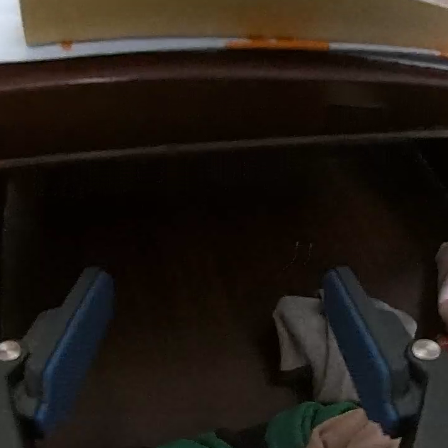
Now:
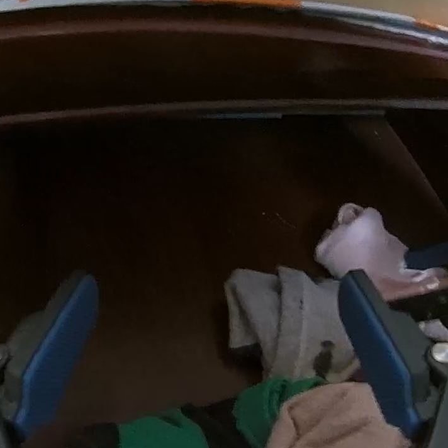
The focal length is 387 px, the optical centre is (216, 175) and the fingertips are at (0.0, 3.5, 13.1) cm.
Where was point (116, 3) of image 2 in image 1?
[155, 50]
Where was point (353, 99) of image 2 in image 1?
[381, 131]
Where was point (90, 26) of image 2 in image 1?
[133, 73]
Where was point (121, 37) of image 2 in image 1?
[162, 83]
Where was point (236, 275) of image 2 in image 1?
[284, 302]
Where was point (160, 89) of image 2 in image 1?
[198, 128]
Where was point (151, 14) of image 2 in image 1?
[190, 61]
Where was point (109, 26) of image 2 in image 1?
[150, 74]
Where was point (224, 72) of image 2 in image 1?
[258, 111]
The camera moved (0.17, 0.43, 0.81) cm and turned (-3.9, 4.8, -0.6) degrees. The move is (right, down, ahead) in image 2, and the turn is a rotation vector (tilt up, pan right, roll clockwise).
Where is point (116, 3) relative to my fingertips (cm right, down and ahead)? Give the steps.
Same point in image 1: (155, 50)
Lens distortion: too large to triangulate
Estimated depth ≈ 11.4 cm
Right of the camera ≈ -3.3 cm
Down from the camera ≈ -5.6 cm
Offset = (right, down, depth) - fingertips = (-3.3, -5.6, 11.4) - (0.0, 3.5, 13.1) = (-3.3, -9.1, -1.7) cm
Would the fingertips close on that exact spot? no
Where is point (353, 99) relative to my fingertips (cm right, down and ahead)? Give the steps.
Same point in image 1: (381, 131)
Lens distortion: too large to triangulate
Estimated depth ≈ 19.7 cm
Right of the camera ≈ 7.4 cm
Down from the camera ≈ -4.1 cm
Offset = (right, down, depth) - fingertips = (7.4, -4.1, 19.7) - (0.0, 3.5, 13.1) = (7.4, -7.6, 6.6) cm
Would the fingertips close on that exact spot? no
